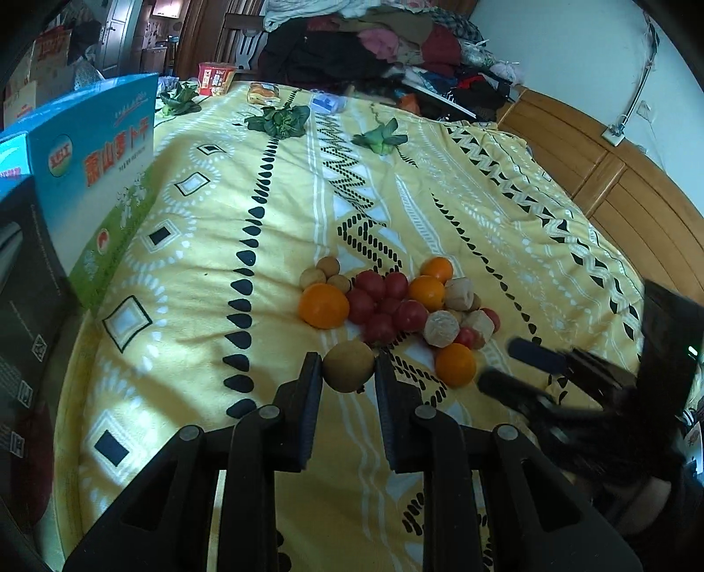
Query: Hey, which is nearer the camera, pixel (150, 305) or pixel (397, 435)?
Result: Pixel (397, 435)
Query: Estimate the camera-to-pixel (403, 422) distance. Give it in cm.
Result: Approx. 7.7 centimetres
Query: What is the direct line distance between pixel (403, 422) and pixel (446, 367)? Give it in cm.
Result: Approx. 15.4 centimetres
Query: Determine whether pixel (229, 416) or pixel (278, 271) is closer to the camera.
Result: Pixel (229, 416)
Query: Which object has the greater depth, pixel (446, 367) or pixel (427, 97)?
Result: Pixel (427, 97)
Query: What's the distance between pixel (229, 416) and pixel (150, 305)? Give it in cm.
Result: Approx. 10.2 centimetres
